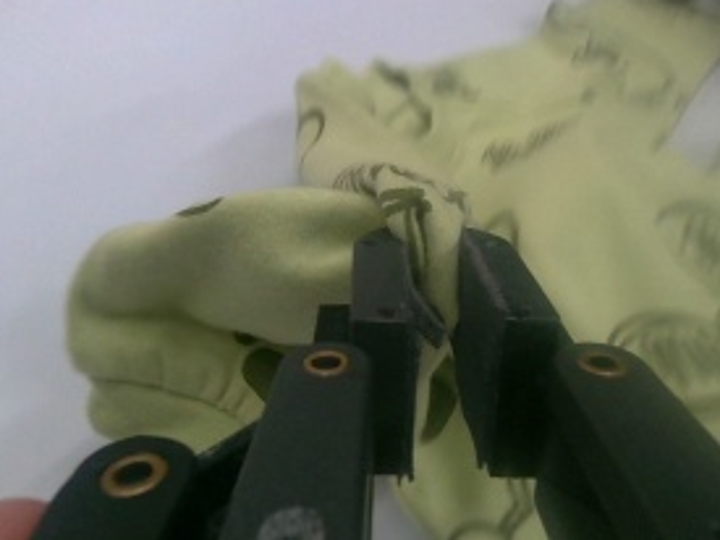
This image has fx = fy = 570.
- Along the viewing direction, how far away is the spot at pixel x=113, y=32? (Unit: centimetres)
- 27.7 centimetres
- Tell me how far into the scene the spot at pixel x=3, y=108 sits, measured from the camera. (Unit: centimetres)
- 23.7 centimetres
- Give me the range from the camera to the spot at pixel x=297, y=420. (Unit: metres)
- 0.062 metres
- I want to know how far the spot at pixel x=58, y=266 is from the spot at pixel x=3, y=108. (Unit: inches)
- 3.4 inches
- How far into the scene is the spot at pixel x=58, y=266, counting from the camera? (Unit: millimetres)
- 199 millimetres
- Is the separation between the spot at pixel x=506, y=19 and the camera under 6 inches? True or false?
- False
